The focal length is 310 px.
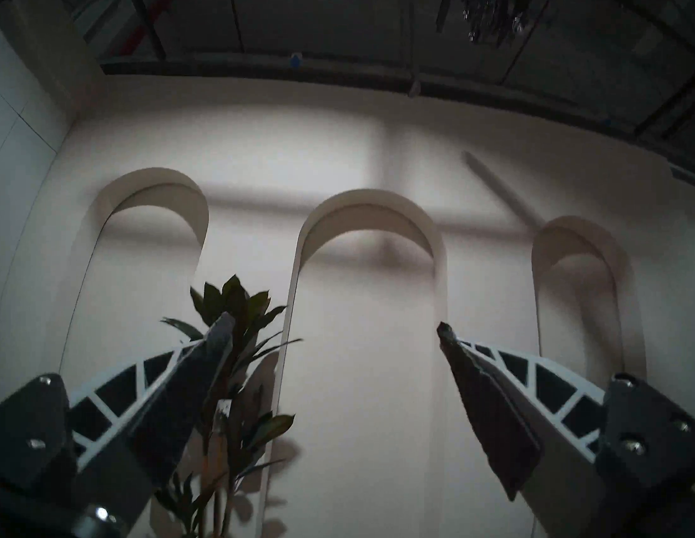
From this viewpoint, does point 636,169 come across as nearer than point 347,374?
No

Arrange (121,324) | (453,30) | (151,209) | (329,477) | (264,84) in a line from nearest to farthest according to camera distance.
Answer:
(329,477) < (121,324) < (151,209) < (264,84) < (453,30)

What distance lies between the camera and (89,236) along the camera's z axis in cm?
162.4

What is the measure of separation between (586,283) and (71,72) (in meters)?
3.655

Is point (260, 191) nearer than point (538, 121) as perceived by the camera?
Yes

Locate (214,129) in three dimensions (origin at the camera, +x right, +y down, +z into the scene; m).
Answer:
(-0.828, -0.864, 1.785)

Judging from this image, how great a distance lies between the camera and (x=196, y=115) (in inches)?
71.38

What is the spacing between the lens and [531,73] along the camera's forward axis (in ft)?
11.117

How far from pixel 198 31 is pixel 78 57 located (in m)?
2.219

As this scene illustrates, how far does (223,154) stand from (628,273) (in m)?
2.629

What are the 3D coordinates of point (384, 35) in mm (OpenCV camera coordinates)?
(434, -2665, 3156)

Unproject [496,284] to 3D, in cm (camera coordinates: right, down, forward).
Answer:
(78.7, 8.8, 159.2)

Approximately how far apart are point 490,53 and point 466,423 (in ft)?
13.014

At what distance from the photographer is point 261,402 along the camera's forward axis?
1337 mm

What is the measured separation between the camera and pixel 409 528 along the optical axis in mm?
1372

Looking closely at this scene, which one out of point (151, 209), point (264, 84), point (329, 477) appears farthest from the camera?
point (264, 84)

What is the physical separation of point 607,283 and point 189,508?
2.594m

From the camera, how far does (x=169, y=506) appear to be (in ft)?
3.204

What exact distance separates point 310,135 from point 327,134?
108 millimetres

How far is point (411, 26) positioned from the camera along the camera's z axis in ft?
7.824

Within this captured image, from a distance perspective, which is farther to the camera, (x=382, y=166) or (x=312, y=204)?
(x=382, y=166)

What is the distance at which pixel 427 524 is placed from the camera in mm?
1337

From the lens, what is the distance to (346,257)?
179.1 cm
